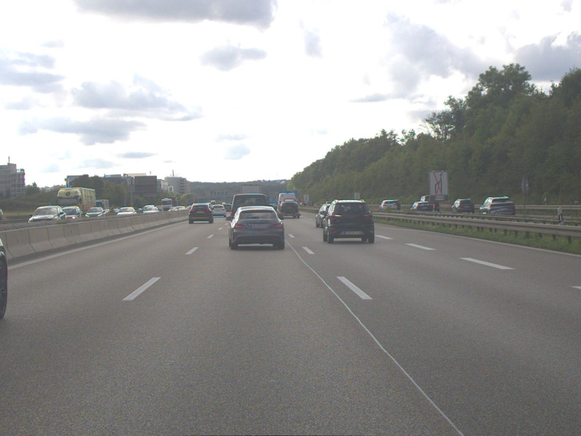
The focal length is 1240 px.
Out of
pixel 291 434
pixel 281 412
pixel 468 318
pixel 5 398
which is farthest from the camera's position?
pixel 468 318

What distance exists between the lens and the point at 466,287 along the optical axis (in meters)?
20.8

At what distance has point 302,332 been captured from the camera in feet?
46.0

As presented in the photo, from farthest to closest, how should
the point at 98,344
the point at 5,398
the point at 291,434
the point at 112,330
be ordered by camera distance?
the point at 112,330
the point at 98,344
the point at 5,398
the point at 291,434

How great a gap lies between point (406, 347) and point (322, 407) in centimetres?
368

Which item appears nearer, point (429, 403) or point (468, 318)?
point (429, 403)

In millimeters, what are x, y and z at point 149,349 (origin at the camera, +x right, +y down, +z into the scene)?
(-1423, 1322, 12566)

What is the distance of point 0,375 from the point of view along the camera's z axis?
35.5 ft

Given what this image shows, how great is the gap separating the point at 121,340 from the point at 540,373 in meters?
4.83

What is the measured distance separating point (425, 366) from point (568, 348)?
2.02 meters

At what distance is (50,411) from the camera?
8.93 m

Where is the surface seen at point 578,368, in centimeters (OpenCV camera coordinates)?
(256, 133, 1111)

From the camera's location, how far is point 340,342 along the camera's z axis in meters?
13.1

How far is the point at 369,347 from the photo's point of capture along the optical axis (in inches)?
498

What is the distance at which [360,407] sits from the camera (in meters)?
9.01

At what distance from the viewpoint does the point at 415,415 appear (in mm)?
8678

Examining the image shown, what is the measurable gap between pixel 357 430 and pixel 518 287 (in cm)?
1287

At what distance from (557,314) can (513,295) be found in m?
2.98

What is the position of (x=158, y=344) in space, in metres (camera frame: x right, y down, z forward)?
(-1.39, 1.32, 13.06)

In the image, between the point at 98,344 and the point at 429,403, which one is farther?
the point at 98,344

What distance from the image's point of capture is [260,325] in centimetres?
1479

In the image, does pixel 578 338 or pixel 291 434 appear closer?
pixel 291 434

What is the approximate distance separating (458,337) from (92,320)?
15.7ft
